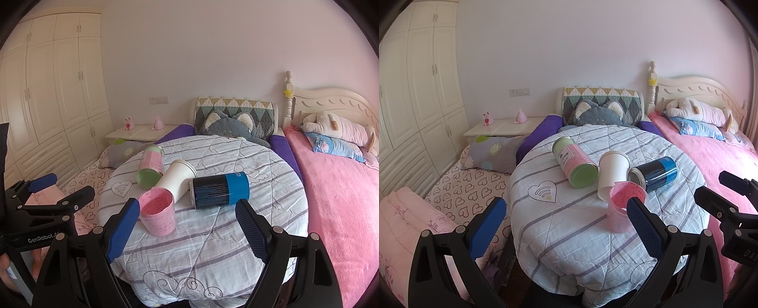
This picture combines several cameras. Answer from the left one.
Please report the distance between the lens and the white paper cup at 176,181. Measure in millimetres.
293 millimetres

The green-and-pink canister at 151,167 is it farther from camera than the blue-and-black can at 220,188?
yes

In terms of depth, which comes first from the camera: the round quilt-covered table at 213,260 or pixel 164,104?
the round quilt-covered table at 213,260

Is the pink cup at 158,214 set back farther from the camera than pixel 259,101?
no

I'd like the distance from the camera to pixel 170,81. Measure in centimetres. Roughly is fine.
135 centimetres

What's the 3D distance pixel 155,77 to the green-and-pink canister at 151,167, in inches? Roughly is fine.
56 inches

